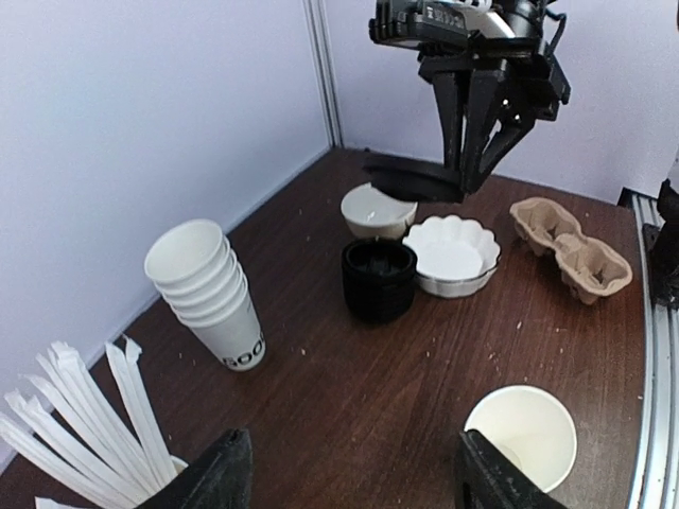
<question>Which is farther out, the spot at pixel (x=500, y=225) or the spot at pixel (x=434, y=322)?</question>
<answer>When the spot at pixel (x=500, y=225) and the spot at pixel (x=434, y=322) are compared by camera distance, the farther is the spot at pixel (x=500, y=225).</answer>
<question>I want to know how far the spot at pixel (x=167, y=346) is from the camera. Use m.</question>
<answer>In this image, the depth of the spot at pixel (x=167, y=346) is roughly 0.462 m.</answer>
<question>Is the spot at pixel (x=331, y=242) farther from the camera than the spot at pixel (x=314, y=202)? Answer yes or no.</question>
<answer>no</answer>
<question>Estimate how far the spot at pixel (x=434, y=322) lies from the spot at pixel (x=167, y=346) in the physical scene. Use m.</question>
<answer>A string stretched from the spot at pixel (x=167, y=346) to the spot at pixel (x=434, y=322) would measure 0.374 m.</answer>
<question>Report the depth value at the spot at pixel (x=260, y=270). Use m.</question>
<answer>Relative to the camera, the spot at pixel (x=260, y=270) sits at a depth of 0.553 m.</answer>
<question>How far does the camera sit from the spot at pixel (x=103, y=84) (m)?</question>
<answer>The spot at pixel (x=103, y=84) appears at a camera distance of 0.385 m.</answer>
